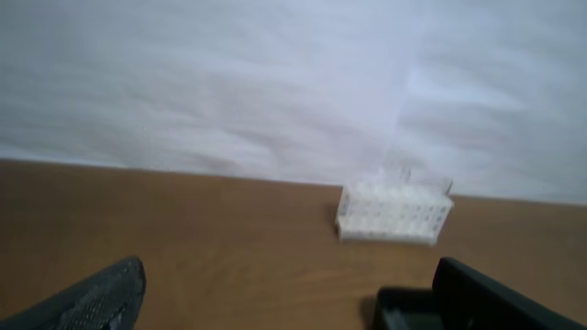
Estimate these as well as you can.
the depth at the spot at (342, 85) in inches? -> 23.2 inches
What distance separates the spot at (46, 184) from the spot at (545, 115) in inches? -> 40.5 inches
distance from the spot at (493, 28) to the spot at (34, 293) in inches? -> 32.7 inches
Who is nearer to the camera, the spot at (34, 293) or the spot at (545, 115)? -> the spot at (34, 293)
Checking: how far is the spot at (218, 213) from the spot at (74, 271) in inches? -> 8.8 inches
